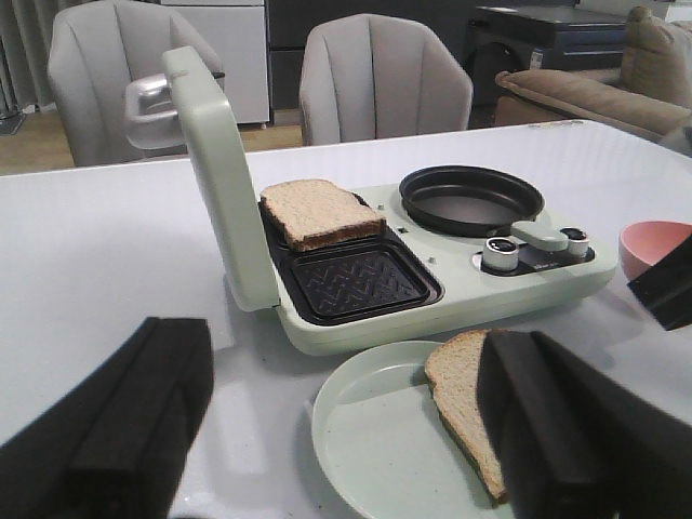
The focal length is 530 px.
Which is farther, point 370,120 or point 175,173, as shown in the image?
point 370,120

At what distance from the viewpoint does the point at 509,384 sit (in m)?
0.092

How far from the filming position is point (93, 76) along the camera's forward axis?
1.530 m

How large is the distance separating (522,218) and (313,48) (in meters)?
0.955

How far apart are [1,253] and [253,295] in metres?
0.421

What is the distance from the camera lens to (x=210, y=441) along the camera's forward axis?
0.403m

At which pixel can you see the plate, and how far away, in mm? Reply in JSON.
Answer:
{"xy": [380, 453], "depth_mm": 391}

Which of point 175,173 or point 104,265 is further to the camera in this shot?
point 175,173

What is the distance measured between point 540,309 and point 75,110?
1.386 m

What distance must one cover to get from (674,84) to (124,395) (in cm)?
200.4

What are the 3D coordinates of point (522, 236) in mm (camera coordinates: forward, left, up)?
(509, -168, -1)

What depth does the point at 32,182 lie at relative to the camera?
81.3cm

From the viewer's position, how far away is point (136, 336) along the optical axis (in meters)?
0.100

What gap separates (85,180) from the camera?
2.697 ft

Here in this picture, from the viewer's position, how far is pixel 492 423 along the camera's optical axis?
10.0cm

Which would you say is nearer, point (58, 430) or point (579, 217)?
point (58, 430)

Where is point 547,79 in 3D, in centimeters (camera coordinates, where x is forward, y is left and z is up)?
(179.6, -67.5, 52.5)

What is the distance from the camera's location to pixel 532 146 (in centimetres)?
100.8
